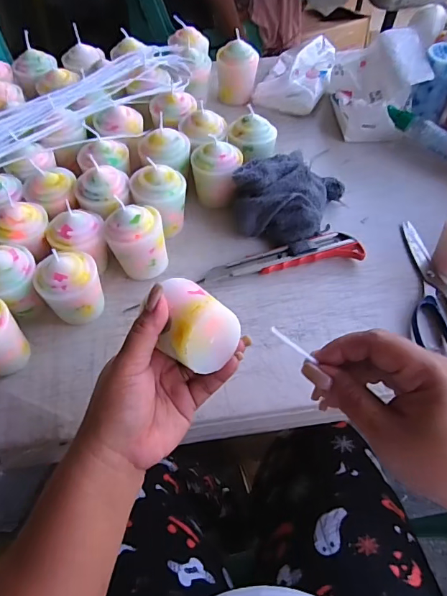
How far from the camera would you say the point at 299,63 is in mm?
627

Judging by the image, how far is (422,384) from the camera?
0.23 m

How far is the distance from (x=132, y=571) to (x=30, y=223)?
36.8 cm

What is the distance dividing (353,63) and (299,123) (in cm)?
10.7

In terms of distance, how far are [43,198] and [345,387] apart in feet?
1.21

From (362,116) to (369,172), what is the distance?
7.2 cm

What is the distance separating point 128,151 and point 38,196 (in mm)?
118

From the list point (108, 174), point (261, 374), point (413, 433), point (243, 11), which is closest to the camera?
point (413, 433)

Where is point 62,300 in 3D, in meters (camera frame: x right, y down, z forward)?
(-0.147, 0.003, 0.397)

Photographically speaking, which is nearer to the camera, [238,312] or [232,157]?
[238,312]

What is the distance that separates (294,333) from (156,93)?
0.36 m

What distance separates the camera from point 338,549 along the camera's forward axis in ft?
1.44

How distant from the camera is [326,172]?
588 mm

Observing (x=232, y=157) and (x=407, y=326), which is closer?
(x=407, y=326)

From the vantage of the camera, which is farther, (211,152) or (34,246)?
(211,152)

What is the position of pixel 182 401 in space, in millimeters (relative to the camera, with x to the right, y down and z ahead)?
(-31, 79, 325)

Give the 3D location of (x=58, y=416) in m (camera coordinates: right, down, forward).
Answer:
(-0.148, 0.107, 0.382)

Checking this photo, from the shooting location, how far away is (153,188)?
1.493 feet

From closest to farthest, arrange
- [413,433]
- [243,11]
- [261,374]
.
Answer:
[413,433] < [261,374] < [243,11]

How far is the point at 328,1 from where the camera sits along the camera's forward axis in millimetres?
1100

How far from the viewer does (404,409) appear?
23.8 centimetres

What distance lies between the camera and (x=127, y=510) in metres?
0.30

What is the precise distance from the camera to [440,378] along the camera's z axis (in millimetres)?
228
